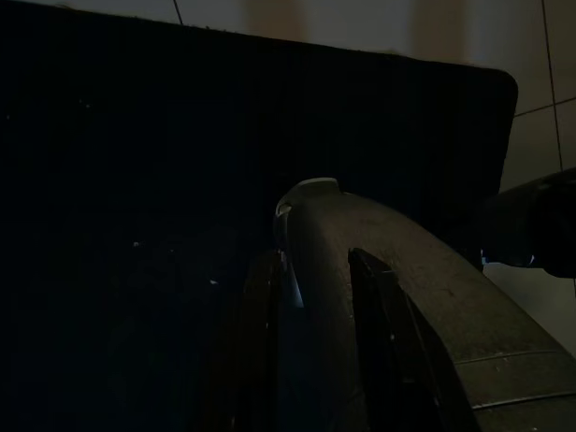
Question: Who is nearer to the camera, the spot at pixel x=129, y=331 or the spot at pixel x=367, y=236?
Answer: the spot at pixel x=367, y=236

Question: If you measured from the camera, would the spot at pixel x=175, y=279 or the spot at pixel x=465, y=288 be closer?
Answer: the spot at pixel x=465, y=288

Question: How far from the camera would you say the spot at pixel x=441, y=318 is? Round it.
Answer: 11 cm

